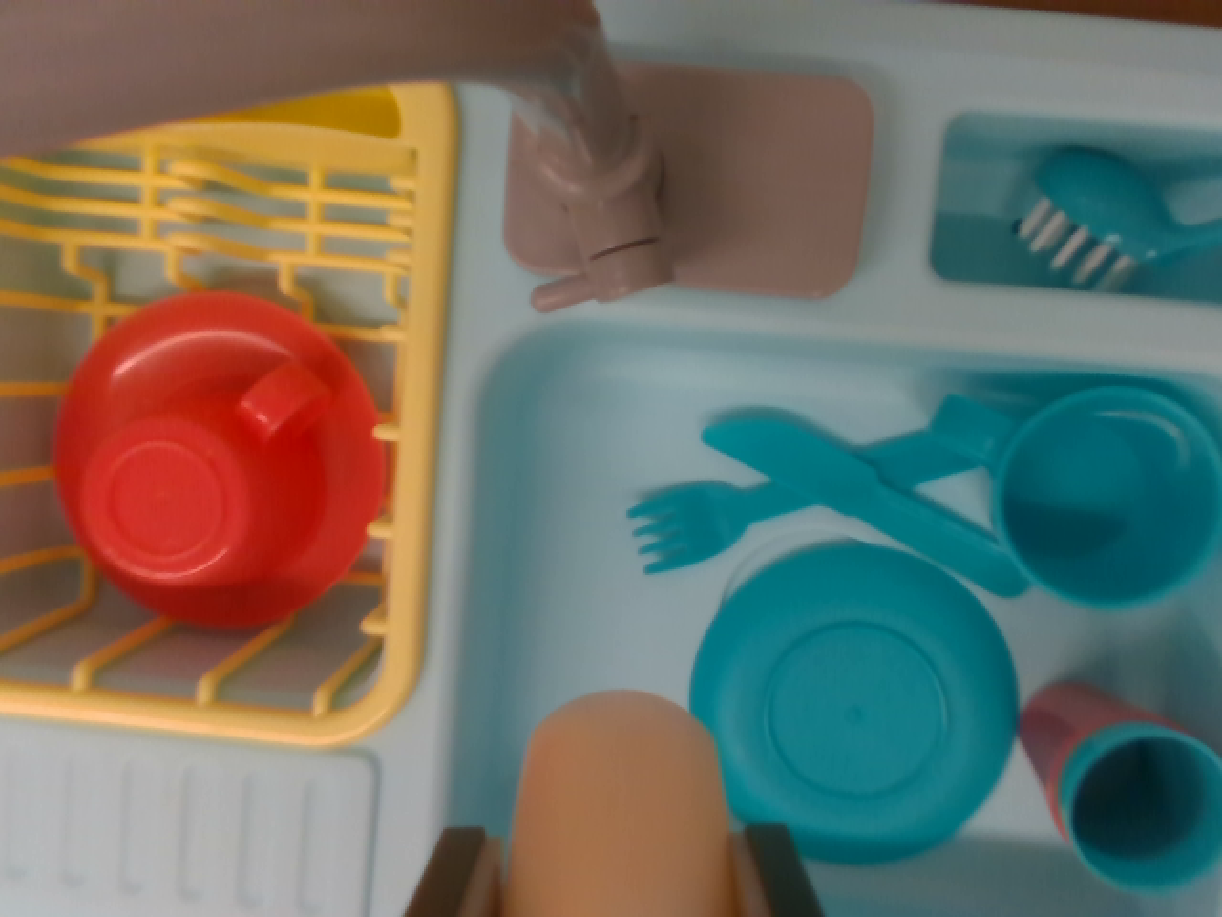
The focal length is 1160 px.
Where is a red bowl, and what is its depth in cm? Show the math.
Location: (216, 459)
Opposite edges: (101, 340), (338, 578)
Span in pixels = sqrt((338 - 101)**2 + (578 - 340)**2) = 336 px
Real span ~ 9.8 cm
Distance from the camera = focal length * real span / span in pixels = 1160 * 9.8 / 336 = 33.8 cm
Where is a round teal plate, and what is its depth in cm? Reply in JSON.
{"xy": [854, 698], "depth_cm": 34.8}
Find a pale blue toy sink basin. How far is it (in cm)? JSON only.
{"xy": [554, 478], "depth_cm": 35.6}
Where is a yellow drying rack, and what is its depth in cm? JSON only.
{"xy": [411, 287], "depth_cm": 28.8}
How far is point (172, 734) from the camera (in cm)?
31.0
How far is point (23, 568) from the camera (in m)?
0.345
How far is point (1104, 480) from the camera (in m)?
0.344
